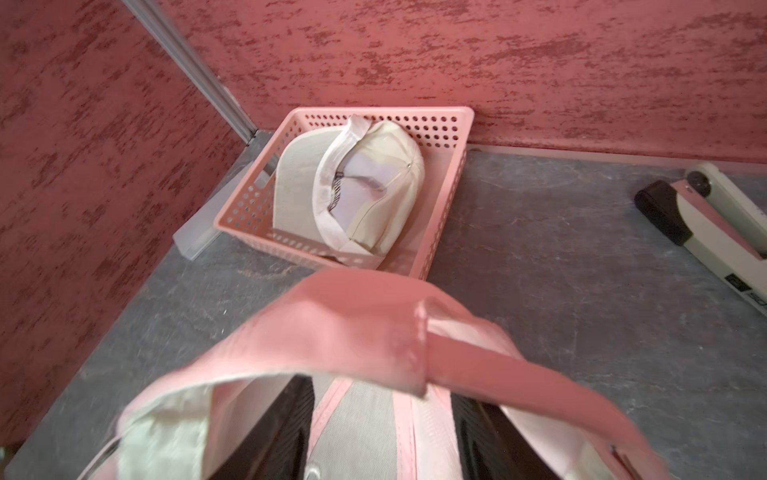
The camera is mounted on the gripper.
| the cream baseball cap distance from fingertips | 36.7 centimetres |
